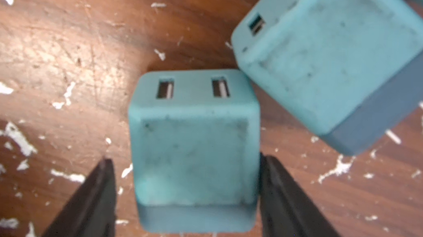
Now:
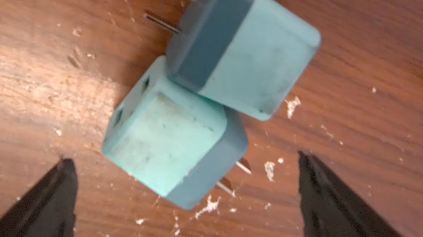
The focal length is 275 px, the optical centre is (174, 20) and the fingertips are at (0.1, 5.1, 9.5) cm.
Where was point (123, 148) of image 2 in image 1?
[278, 56]
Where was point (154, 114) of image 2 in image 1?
[331, 4]
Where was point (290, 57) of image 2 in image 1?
out of view
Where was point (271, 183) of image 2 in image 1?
out of view
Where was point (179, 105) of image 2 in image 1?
out of view
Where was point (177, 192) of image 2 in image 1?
[344, 129]
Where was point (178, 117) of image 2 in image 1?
[367, 11]
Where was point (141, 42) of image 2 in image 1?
out of view
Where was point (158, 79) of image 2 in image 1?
out of view
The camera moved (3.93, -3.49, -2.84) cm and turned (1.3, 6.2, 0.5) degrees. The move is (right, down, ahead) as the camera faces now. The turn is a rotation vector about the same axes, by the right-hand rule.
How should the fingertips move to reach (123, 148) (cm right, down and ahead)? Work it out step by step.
In image 1: (278, 56)
Lens distortion: small
Corrected for the turn = (278, 56) rotated by (-1.3, -6.2, -0.5) degrees = (246, 60)
Shift in x = 246 - 123 = 123 px
Pixels from centre = 246 - 174 = 72 px
Depth = (focal length · move right - pixels from centre · move ahead) / shift = (275 · 3.93 - 72 · (-2.84)) / 123 = (1080.75 - (-204.48)) / 123 = 1285.23 / 123 = 10.4 cm
Right of the camera ≈ -1.9 cm
Down from the camera ≈ 4.6 cm
Offset = (right, down, depth) - fingertips = (-1.9, 4.6, 10.4) - (0.1, 5.1, 9.5) = (-2.0, -0.5, 0.9) cm
Is that point where the fingertips would close? maybe
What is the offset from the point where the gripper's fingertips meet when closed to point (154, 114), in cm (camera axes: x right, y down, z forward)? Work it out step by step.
In image 1: (331, 4)
Lens distortion: small
Corrected for the turn = (331, 4) rotated by (-1.3, -6.2, -0.5) degrees = (293, 10)
Shift in x = 293 - 154 = 139 px
Pixels from centre = 293 - 174 = 119 px
Depth = (focal length · move right - pixels from centre · move ahead) / shift = (275 · 3.93 - 119 · (-2.84)) / 139 = (1080.75 - (-337.96)) / 139 = 1418.71 / 139 = 10.2 cm
Right of the camera ≈ -0.7 cm
Down from the camera ≈ 3.3 cm
Offset = (right, down, depth) - fingertips = (-0.7, 3.3, 10.2) - (0.1, 5.1, 9.5) = (-0.8, -1.8, 0.7) cm
Is that point where the fingertips would close? maybe
